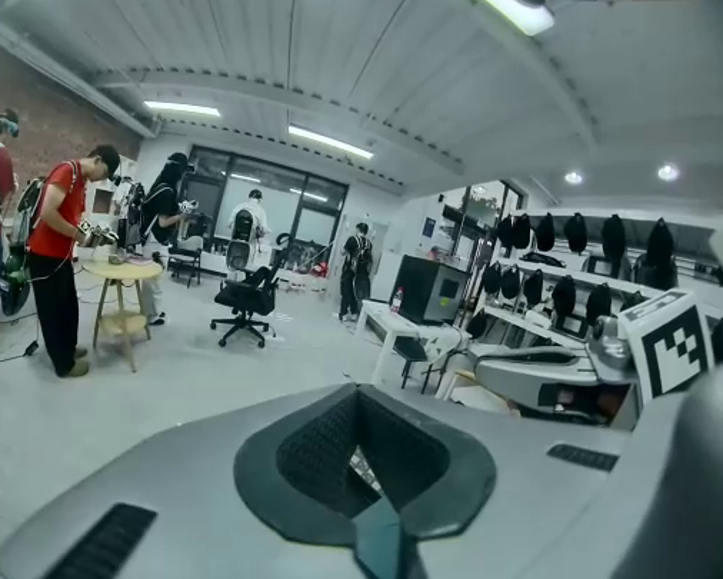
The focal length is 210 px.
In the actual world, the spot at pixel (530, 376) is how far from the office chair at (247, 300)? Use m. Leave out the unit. 2.10
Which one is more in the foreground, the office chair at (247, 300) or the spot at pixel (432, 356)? spot at pixel (432, 356)
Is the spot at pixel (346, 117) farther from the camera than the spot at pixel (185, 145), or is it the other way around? spot at pixel (185, 145)
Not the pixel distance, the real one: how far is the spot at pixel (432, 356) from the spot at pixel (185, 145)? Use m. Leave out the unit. 5.51
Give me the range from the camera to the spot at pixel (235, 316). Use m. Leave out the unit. 2.42
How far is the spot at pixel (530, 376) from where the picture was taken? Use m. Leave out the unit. 0.15
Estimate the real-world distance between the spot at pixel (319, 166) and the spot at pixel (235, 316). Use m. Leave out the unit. 3.37
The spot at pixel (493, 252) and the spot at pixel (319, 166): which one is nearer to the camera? spot at pixel (493, 252)
